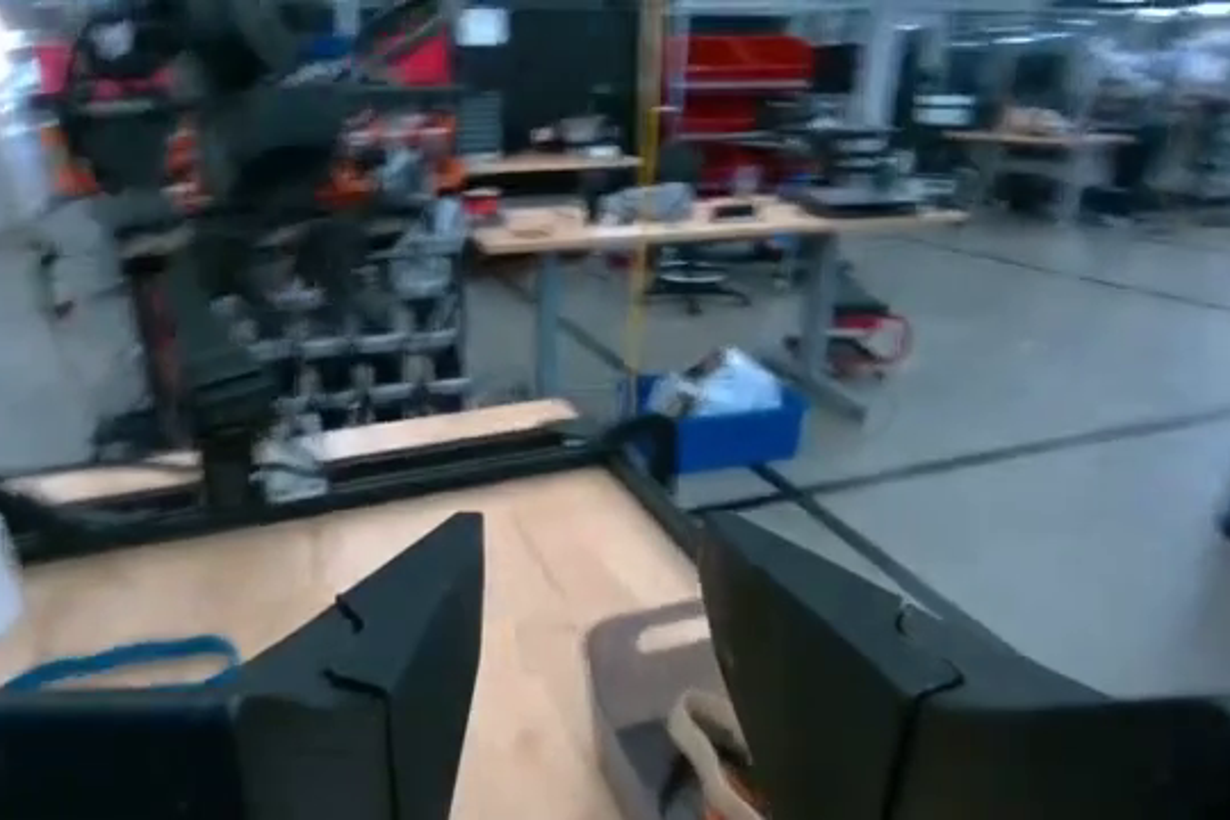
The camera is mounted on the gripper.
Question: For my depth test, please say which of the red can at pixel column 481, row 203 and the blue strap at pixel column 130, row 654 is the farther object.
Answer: The red can.

